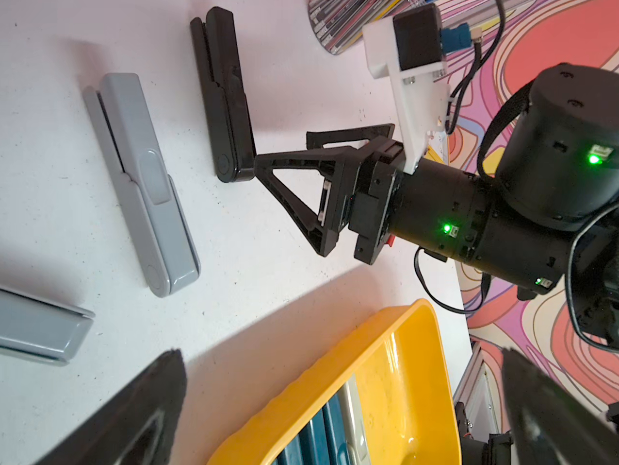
In the gripper frame, what's the up/down move from the current aim to the grey stapler located at (118, 110), in millimeters?
Answer: 34 millimetres up
What's the horizontal offset of the grey stapler located at (118, 110) from the tool tip in this view, in millimeters?
Answer: 140 millimetres left
